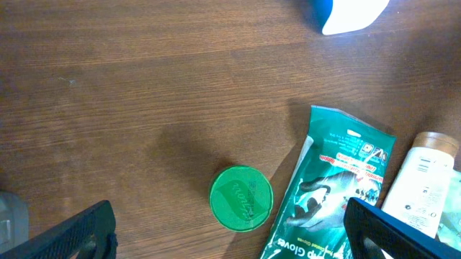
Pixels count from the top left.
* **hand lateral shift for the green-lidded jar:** right by 1 cm
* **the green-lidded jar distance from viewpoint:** 24 cm
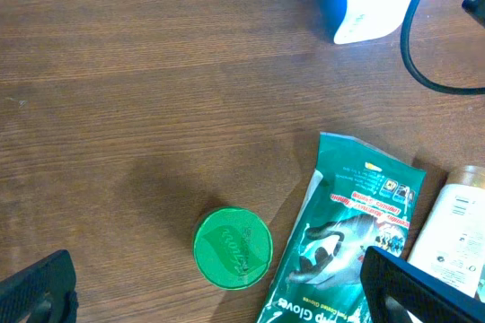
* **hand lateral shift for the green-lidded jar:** right by 1 cm
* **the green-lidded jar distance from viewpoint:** 24 cm
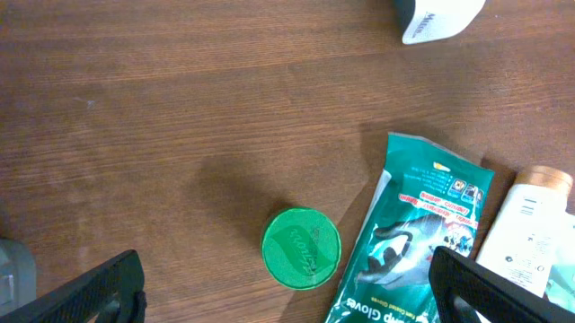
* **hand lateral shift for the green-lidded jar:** right by 1 cm
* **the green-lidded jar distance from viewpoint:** 24 cm
